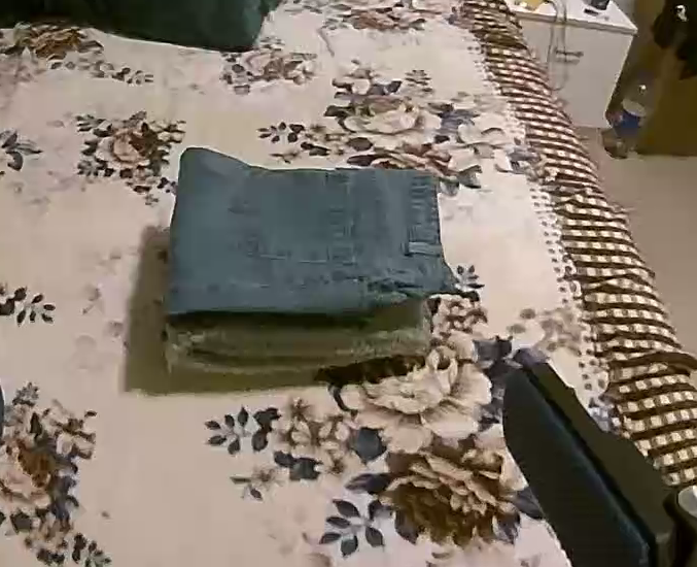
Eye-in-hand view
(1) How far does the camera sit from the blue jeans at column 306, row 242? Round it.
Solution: About 29 inches.
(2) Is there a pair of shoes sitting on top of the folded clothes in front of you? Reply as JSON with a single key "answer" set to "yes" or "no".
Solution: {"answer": "no"}
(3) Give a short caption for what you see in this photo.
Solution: Folded clothes stacked on a floral bed
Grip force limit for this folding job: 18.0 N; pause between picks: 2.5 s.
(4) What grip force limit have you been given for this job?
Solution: 18.0 N
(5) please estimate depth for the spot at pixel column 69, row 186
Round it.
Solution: I'd estimate 37 inches.
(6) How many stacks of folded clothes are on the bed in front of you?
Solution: One
